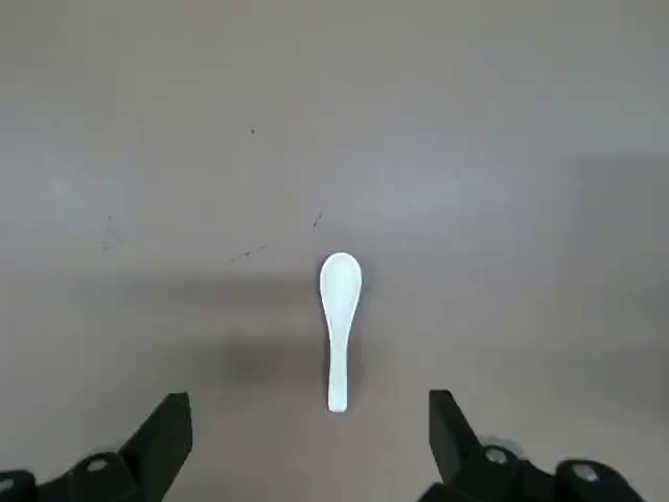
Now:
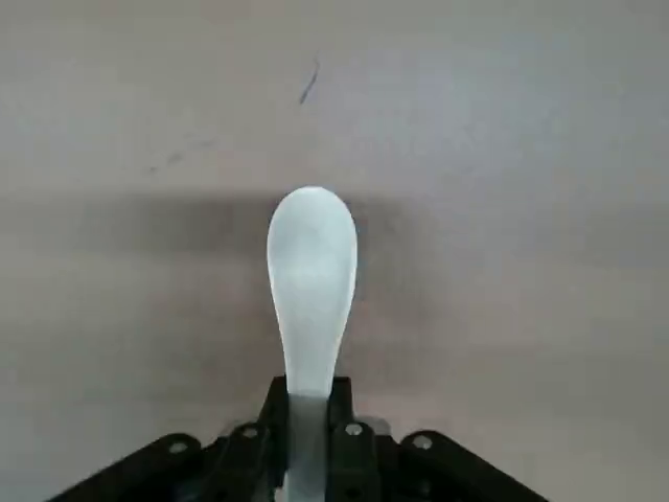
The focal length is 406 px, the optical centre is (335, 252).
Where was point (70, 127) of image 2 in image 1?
[183, 235]
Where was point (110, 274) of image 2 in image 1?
[196, 319]
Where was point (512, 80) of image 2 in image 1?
[425, 216]
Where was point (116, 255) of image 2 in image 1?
[201, 308]
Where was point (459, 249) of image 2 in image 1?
[400, 307]
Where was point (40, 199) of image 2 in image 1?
[161, 274]
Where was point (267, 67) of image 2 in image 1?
[294, 207]
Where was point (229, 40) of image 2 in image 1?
[275, 192]
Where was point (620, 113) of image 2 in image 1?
[482, 234]
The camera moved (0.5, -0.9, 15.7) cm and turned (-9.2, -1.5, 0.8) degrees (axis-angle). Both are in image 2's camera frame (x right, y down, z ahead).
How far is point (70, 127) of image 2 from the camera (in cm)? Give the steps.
Same point in image 1: (183, 235)
Lens distortion: small
With the camera's turn undone = (183, 235) rotated by (9.2, 1.5, -0.8) degrees = (192, 171)
Disparity in x = 192 - 70 = 122 px
Pixels from centre = 192 - 335 = -143 px
Depth = (focal length * move right - pixels from centre * move ahead) / disparity = (406 * 0.5 - (-143) * 15.7) / 122 = (203 - (-2245.1)) / 122 = 2448.1 / 122 = 20.1 cm
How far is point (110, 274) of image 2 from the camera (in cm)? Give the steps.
Same point in image 1: (196, 319)
Lens distortion: small
With the camera's turn undone = (196, 319) rotated by (9.2, 1.5, -0.8) degrees = (210, 255)
Disparity in x = 210 - 110 = 100 px
Pixels from centre = 210 - 335 = -125 px
Depth = (focal length * move right - pixels from centre * move ahead) / disparity = (406 * 0.5 - (-125) * 15.7) / 100 = (203 - (-1962.5)) / 100 = 2165.5 / 100 = 21.7 cm
